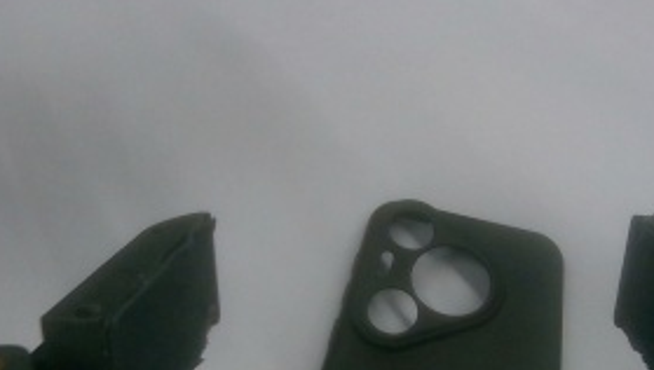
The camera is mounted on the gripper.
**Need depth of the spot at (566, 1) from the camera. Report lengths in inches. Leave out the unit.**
12.7

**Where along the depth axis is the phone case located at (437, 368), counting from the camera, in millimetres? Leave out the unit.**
160

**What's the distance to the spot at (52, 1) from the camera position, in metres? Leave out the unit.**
0.315

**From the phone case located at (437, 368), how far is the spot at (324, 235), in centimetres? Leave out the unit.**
7.2

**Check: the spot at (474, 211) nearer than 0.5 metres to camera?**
yes

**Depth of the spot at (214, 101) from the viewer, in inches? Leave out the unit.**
10.3

